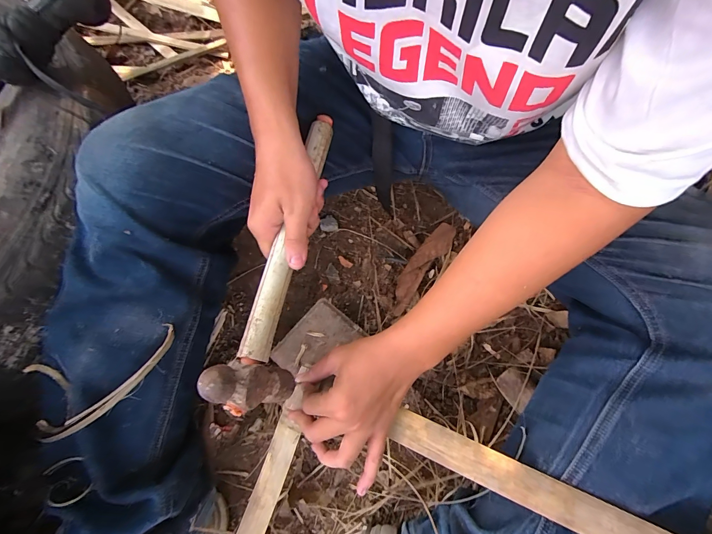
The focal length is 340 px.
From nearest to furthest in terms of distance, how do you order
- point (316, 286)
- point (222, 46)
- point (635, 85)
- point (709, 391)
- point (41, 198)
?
point (635, 85)
point (709, 391)
point (41, 198)
point (316, 286)
point (222, 46)

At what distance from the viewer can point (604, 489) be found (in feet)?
0.975

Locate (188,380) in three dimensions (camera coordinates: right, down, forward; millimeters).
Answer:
(-182, 124, 365)

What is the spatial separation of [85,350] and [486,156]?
0.454 metres

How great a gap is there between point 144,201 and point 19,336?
0.595ft

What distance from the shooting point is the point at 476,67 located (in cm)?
24.4

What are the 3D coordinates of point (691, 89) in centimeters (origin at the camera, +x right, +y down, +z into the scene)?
(17.3, -9.1, 17.3)

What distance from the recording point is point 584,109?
0.229 m

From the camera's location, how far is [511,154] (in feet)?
1.225

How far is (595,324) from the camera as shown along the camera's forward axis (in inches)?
13.77

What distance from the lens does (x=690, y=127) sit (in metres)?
0.187

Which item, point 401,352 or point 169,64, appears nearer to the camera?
point 401,352

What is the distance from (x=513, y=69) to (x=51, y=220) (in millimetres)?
422

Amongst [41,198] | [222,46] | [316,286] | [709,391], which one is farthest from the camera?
[222,46]

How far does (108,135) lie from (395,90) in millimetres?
266

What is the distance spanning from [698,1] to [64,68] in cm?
54.9

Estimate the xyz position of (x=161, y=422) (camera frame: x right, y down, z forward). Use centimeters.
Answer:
(-19.7, 15.8, 33.9)

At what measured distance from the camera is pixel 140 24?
0.691 metres

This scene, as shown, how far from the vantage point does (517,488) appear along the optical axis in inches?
12.06

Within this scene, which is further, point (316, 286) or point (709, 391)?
point (316, 286)

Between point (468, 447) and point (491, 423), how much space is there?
13.5 centimetres

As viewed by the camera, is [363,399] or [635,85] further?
[363,399]

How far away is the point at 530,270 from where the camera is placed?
0.263 metres
